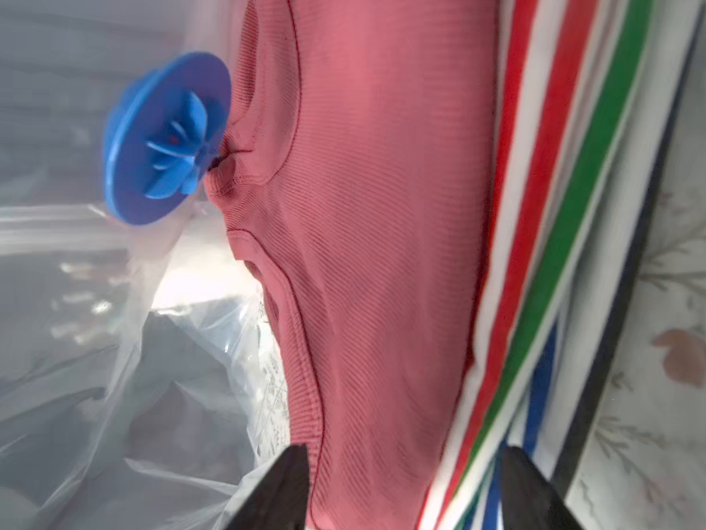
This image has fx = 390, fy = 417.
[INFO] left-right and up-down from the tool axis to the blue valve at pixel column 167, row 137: 3 inches to the left, then 3 inches up.
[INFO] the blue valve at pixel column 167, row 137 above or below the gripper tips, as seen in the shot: Above.
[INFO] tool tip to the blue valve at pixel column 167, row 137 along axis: 2 inches.
